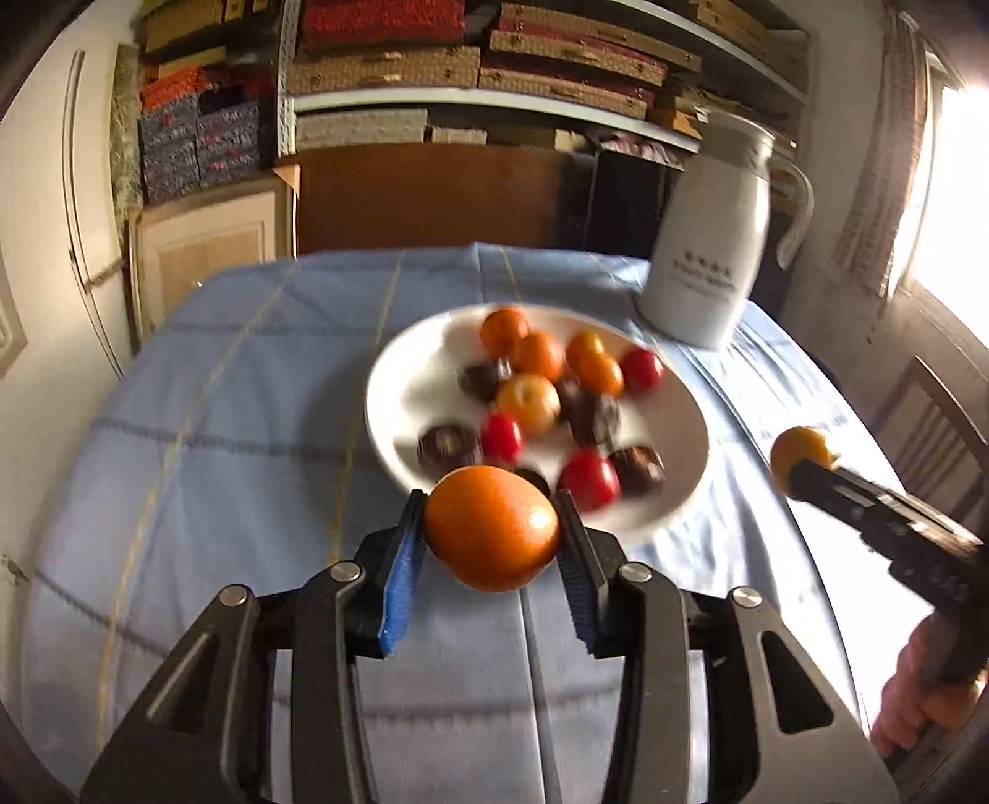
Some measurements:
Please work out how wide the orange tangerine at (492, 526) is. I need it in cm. My estimate is 3.8 cm.
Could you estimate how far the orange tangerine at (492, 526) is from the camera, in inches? Around 3.7 in.
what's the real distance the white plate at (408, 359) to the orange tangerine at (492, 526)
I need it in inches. That's roughly 9.0 in.
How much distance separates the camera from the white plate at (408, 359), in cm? About 30.3 cm.
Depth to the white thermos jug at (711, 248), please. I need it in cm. Roughly 35.4 cm from the viewpoint.
